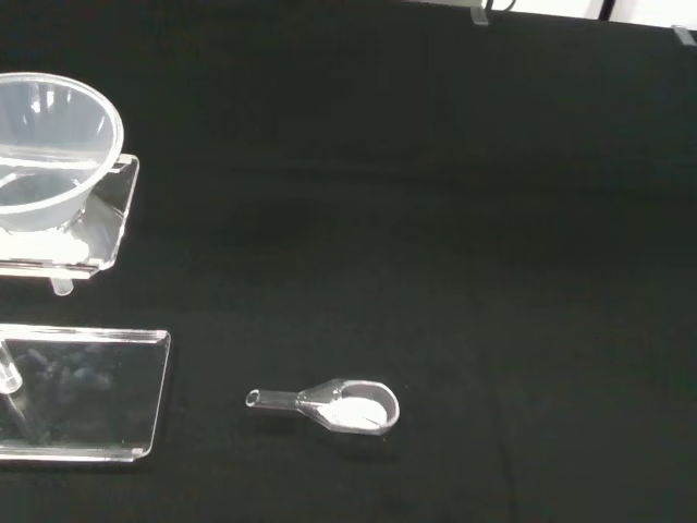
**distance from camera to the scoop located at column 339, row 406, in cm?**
roughly 47.0 cm

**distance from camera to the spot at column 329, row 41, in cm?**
roughly 78.2 cm

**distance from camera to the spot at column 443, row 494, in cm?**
roughly 44.7 cm

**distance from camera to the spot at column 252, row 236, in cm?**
roughly 57.1 cm

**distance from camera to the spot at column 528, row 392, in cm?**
roughly 50.7 cm

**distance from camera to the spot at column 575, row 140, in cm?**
roughly 72.1 cm

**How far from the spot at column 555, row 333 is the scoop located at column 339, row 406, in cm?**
roughly 19.6 cm

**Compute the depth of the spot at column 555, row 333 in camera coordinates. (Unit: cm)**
roughly 54.6 cm

